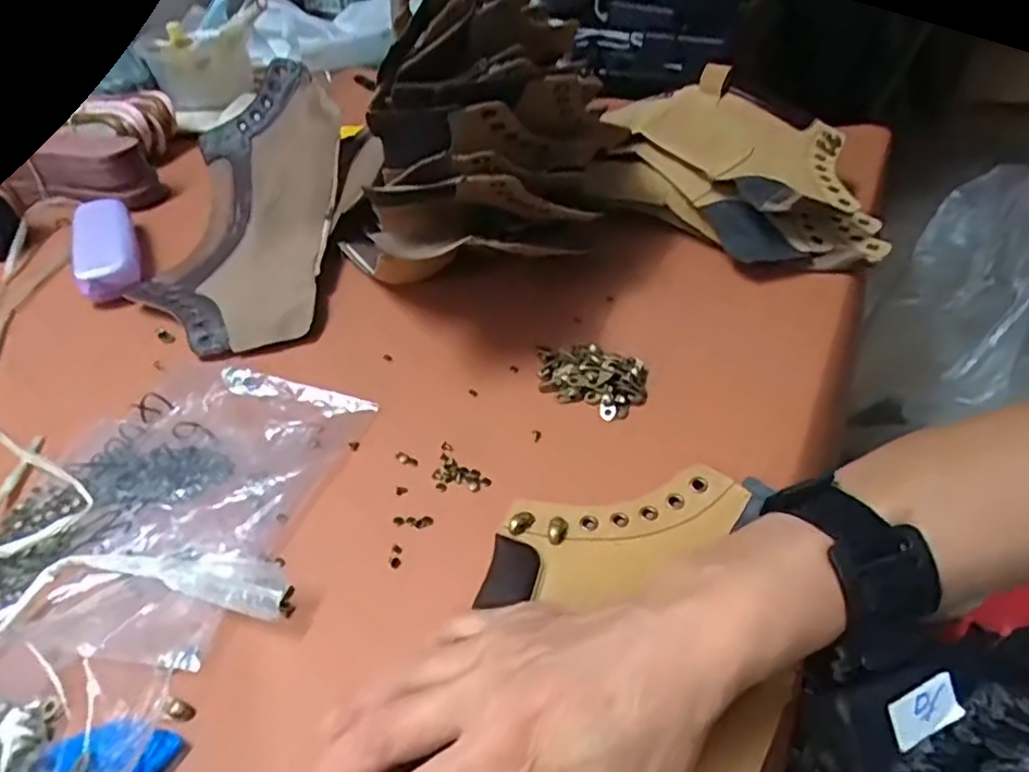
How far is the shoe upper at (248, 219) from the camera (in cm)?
55.1
